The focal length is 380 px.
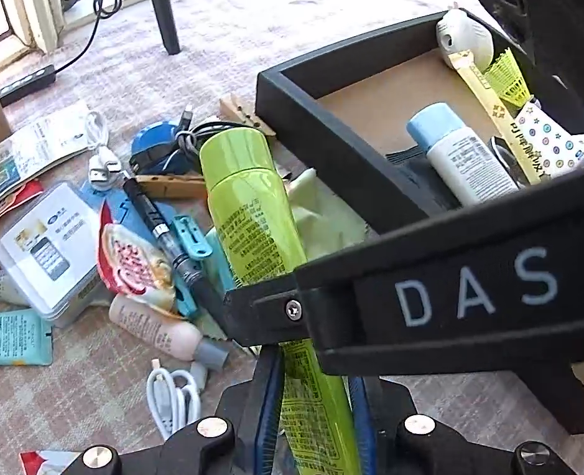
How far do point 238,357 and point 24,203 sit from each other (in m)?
0.20

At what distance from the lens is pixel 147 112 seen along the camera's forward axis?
29.2 cm

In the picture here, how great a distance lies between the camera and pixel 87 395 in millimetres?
189

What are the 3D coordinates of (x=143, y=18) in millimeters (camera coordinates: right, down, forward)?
(-169, -244, 356)

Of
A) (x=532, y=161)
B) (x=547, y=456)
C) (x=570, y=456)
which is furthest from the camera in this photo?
(x=532, y=161)

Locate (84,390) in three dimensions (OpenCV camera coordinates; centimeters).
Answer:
(-12.4, 8.8, 19.0)

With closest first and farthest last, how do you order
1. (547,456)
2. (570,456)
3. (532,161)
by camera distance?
(547,456) → (570,456) → (532,161)

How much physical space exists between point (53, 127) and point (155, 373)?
0.23 metres

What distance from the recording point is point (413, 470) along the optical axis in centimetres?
6.7

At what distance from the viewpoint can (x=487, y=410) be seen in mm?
210

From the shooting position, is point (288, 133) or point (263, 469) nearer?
point (263, 469)

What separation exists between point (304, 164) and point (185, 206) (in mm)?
92

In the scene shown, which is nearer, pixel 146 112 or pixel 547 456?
pixel 547 456

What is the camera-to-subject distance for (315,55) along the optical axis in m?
0.28

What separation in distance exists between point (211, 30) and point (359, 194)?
9.82 inches

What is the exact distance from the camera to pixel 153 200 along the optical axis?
24.0cm

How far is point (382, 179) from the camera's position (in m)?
0.23

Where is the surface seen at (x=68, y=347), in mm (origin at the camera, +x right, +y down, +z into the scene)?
(-138, 65, 199)

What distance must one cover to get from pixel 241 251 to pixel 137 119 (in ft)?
0.74

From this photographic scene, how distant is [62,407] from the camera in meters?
0.18

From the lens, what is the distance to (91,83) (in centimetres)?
30.1

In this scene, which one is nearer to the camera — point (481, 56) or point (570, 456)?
point (570, 456)

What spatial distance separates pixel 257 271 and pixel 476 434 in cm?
19.2
